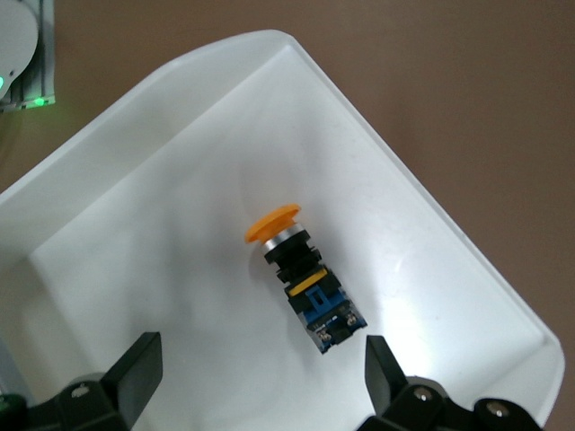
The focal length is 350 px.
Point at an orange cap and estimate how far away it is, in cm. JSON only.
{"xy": [278, 220], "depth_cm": 18.7}
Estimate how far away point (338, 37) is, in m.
0.44
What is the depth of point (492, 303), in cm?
20.5
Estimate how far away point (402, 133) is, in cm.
40.2
